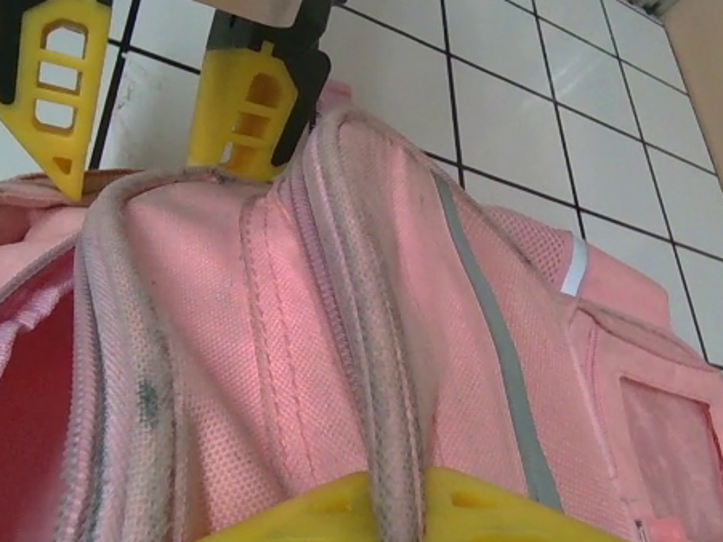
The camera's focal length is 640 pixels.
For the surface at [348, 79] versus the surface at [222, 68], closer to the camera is the surface at [222, 68].
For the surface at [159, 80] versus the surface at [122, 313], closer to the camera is the surface at [122, 313].
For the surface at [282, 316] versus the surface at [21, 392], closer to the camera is the surface at [282, 316].
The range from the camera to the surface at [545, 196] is 42 cm.
